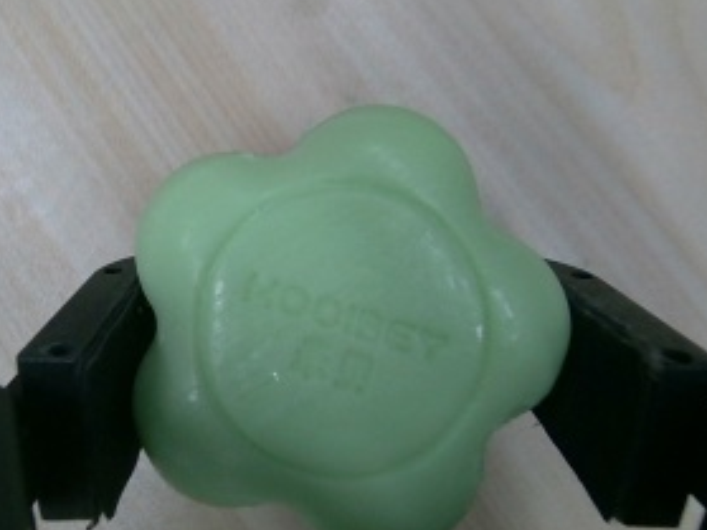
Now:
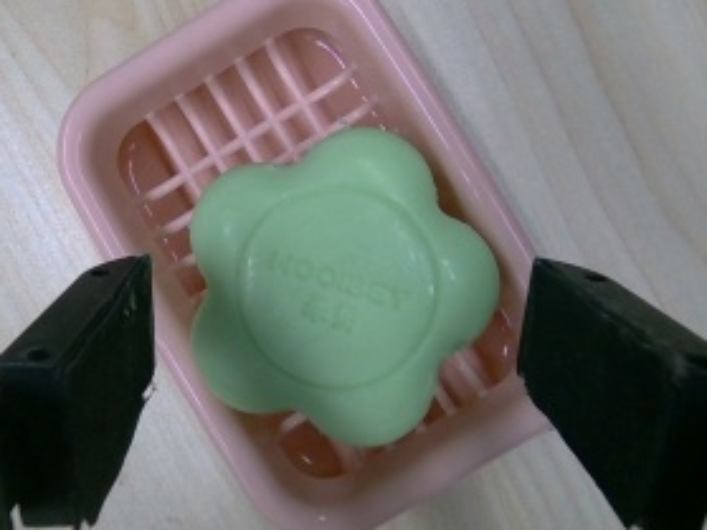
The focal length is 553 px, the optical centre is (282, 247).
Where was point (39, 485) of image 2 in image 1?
on the gripper
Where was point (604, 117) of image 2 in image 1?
out of view
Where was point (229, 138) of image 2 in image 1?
out of view
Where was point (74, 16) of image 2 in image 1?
out of view
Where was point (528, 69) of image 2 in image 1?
out of view
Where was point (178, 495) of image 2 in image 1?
out of view
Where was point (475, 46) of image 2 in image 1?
out of view
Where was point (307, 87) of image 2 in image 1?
out of view
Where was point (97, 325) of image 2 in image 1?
on the gripper
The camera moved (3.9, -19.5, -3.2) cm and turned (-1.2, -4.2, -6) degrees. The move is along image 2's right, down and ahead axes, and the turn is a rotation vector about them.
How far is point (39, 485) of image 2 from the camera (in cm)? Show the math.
In image 1: it moves with the camera, so can't triangulate
Estimated depth: about 6.6 cm
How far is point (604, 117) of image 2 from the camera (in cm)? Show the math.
In image 1: out of view, so can't triangulate
Estimated depth: about 15.2 cm
